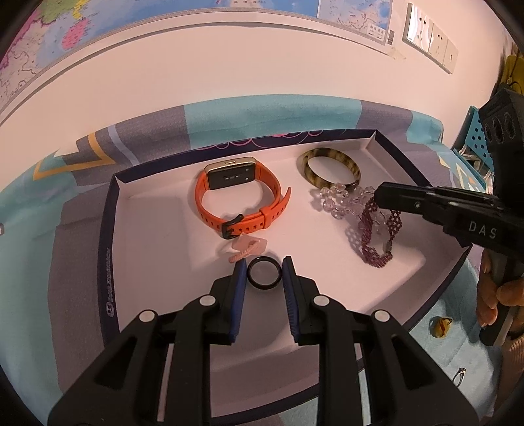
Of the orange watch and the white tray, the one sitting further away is the orange watch.
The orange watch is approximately 67 millimeters in width.
